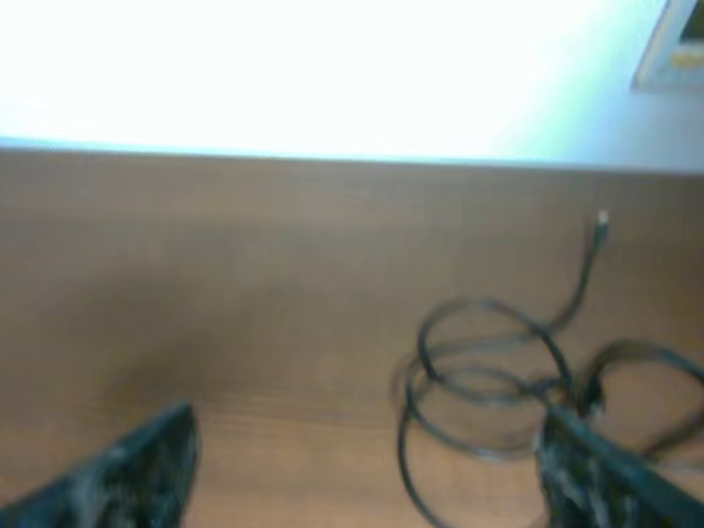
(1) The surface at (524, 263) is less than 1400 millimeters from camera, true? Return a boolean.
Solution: True
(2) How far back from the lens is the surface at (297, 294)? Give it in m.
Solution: 0.535
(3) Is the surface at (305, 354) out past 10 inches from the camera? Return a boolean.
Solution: True
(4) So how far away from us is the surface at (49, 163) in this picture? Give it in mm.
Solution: 709
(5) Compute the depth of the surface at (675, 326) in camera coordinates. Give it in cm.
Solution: 49.9
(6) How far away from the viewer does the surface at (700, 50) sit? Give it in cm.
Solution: 55.2
